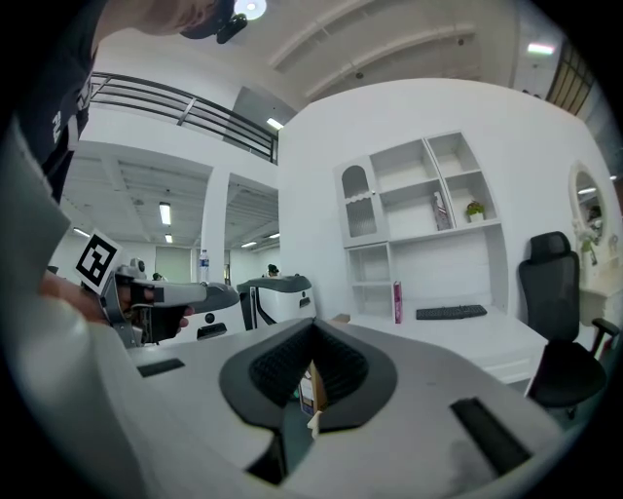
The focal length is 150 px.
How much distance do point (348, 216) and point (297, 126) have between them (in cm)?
214.8

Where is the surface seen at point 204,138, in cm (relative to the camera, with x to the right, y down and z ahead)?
(-135.7, -134.0, 136.8)

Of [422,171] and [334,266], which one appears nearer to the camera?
[422,171]

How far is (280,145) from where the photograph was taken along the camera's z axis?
7.650ft

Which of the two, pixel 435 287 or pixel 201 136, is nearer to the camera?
pixel 435 287

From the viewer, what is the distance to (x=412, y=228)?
992 mm

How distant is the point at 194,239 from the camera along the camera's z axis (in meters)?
4.546

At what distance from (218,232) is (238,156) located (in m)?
1.134

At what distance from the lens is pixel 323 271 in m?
1.529

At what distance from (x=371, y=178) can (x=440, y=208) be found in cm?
50.1

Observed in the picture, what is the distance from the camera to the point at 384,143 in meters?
1.163

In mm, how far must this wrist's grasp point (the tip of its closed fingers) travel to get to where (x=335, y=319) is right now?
1294

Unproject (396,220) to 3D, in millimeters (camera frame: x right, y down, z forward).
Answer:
(677, -189, 1067)

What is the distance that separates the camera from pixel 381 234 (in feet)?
2.885

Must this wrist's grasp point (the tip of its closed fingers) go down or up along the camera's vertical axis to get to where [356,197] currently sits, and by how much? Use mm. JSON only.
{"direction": "up", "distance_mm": 389}

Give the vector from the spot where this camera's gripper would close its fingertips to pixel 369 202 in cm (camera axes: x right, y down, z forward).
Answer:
(40.0, -34.1, 83.5)

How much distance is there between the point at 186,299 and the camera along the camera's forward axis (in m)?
0.139

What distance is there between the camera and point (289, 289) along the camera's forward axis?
1.178m

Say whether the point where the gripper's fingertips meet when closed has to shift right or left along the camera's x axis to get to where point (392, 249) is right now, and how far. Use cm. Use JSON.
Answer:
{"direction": "right", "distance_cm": 61.6}

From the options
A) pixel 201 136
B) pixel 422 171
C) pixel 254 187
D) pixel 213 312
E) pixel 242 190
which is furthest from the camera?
pixel 242 190

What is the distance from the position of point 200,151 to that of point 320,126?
5.304 ft

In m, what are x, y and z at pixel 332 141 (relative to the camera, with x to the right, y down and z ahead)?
(0.251, -1.254, 1.569)

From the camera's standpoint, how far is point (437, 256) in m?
0.876

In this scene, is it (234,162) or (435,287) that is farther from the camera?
(234,162)

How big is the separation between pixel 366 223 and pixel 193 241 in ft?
19.930

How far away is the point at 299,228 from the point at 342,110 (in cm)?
167.3

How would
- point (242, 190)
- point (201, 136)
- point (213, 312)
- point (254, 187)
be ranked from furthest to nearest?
point (242, 190) → point (254, 187) → point (201, 136) → point (213, 312)
